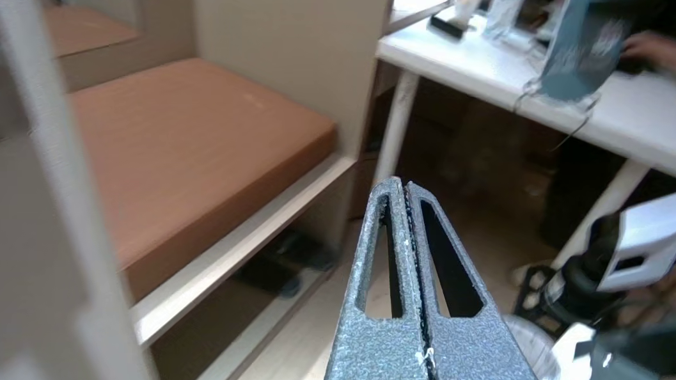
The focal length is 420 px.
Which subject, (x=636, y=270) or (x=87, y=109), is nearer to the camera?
(x=636, y=270)

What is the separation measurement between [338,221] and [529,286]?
577 mm

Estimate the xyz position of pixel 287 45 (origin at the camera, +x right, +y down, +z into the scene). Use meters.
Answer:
(-0.110, -0.316, 0.940)

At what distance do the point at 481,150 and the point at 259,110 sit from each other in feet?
3.308

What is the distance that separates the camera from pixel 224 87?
97.6 cm

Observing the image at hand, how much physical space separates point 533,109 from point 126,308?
2.232 ft

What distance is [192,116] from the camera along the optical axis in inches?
33.80

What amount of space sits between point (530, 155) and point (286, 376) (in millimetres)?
1206

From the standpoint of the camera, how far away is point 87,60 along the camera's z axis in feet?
2.837

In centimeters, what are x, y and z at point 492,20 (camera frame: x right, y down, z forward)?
(34.3, -37.5, 92.0)

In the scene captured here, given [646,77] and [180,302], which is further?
[646,77]

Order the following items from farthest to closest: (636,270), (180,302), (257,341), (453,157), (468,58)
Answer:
(453,157) → (257,341) → (468,58) → (180,302) → (636,270)

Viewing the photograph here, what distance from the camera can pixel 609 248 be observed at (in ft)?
1.607

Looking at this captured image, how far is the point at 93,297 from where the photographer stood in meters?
0.321

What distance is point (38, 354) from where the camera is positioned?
298 mm

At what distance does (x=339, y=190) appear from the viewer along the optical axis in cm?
106.1

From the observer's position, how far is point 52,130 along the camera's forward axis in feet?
0.798

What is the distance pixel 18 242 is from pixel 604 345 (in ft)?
1.240

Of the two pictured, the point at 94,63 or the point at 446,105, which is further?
the point at 446,105

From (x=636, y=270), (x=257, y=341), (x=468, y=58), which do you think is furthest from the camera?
(x=257, y=341)

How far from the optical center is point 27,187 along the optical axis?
24.4 cm

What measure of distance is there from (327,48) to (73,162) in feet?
2.296

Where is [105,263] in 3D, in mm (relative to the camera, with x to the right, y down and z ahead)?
(-173, 55, 319)
